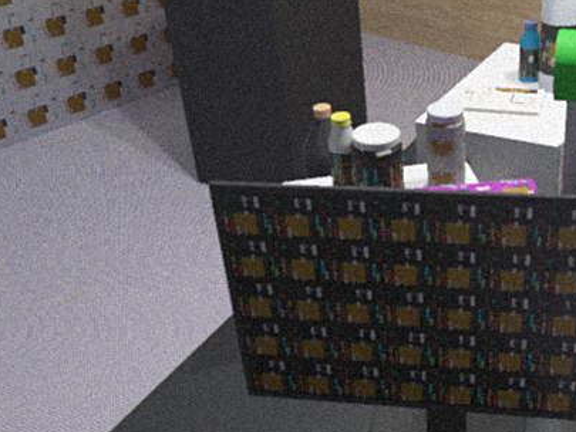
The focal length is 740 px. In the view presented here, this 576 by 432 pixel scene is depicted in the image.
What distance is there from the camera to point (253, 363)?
1.038 meters

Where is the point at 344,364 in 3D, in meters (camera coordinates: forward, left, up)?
(0.995, -0.077, -0.197)

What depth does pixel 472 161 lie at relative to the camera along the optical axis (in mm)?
1447

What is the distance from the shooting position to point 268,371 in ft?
3.410

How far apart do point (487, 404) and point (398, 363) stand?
0.131m

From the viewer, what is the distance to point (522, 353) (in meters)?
0.904

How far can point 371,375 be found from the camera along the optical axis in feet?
3.257

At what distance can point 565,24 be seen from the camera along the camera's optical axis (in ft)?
4.727

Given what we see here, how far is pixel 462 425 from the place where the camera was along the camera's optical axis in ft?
3.317

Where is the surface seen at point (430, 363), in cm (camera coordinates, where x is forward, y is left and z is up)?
(95.4, -18.4, -19.1)

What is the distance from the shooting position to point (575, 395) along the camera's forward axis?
91.7cm

